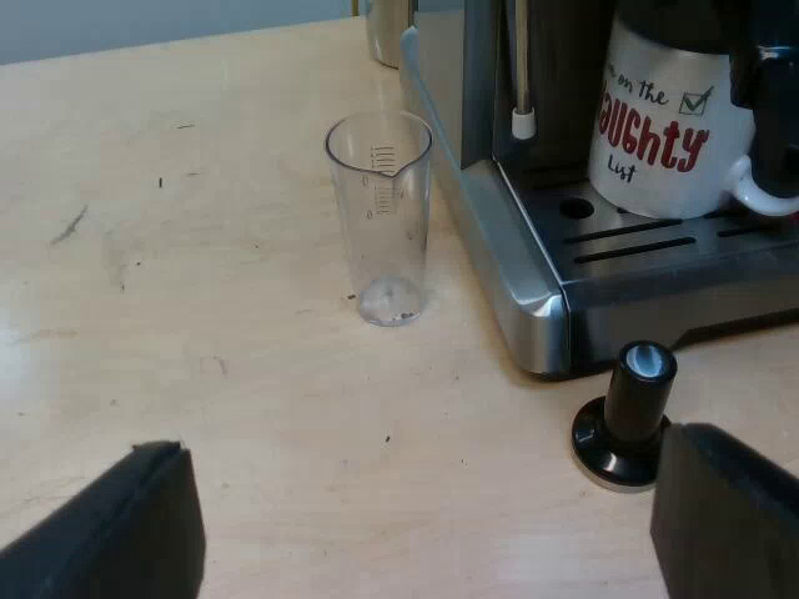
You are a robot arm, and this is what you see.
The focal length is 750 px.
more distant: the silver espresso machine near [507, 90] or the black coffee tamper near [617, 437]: silver espresso machine
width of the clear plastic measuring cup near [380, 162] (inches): 1.8
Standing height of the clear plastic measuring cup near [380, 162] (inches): 4.4
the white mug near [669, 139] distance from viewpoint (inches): 14.4
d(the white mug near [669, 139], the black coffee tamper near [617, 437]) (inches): 5.7
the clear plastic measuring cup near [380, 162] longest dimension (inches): 4.6
